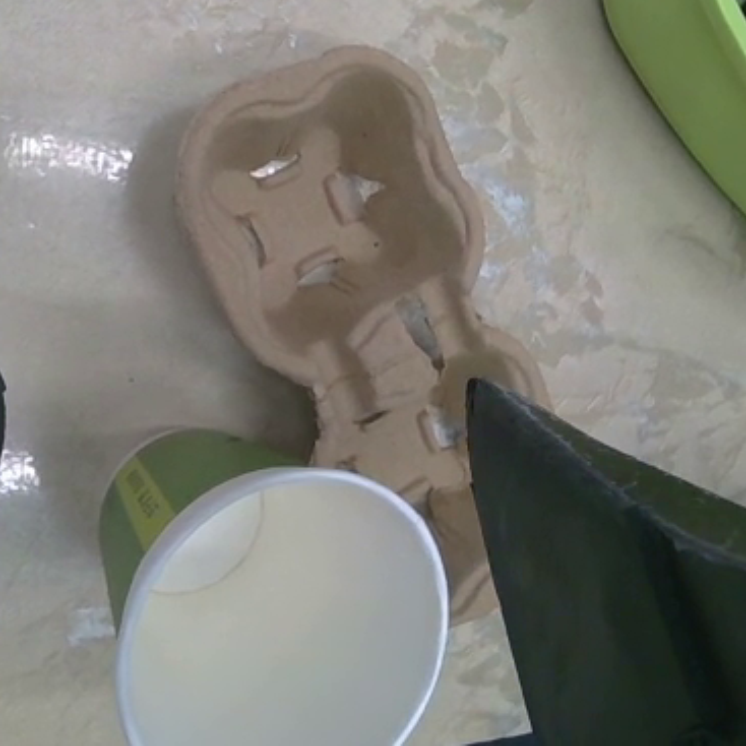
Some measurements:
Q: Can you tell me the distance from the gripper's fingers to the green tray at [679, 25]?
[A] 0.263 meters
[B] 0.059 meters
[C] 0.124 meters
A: A
